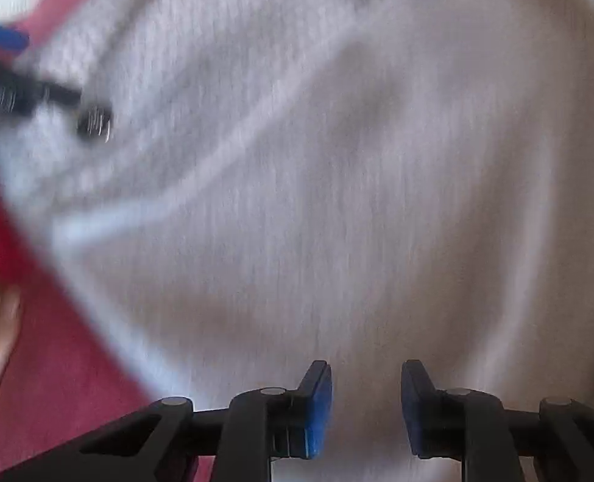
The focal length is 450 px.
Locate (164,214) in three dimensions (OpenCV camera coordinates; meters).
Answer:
(-0.074, -0.015, 0.243)

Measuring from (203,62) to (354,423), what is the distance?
235 millimetres

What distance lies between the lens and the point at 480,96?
273 millimetres

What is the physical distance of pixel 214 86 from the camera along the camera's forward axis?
0.271m

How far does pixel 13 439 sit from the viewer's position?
0.179 metres

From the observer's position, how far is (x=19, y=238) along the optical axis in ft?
0.747

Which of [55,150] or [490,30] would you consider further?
[490,30]

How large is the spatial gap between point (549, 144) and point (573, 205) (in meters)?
0.047

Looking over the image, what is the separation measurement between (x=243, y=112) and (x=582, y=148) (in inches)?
8.54

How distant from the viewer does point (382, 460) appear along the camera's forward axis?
0.176 meters

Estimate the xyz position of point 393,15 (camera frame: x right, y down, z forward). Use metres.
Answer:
(0.066, -0.167, 0.298)

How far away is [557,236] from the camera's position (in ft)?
0.713

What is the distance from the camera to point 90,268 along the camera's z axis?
223mm

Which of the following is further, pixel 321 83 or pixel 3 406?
pixel 321 83

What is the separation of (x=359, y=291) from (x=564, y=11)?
12.75 inches

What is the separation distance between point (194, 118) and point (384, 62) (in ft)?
0.433

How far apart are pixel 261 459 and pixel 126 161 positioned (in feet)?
0.716

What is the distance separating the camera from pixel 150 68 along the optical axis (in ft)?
0.904

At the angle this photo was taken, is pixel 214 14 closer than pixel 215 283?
No

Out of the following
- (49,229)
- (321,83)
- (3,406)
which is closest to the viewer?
(3,406)

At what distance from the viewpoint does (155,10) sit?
0.277 metres

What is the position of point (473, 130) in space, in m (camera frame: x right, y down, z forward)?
(0.108, -0.070, 0.260)

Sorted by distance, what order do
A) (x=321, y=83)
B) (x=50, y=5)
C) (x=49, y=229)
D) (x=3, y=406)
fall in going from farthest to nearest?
(x=50, y=5) → (x=321, y=83) → (x=49, y=229) → (x=3, y=406)
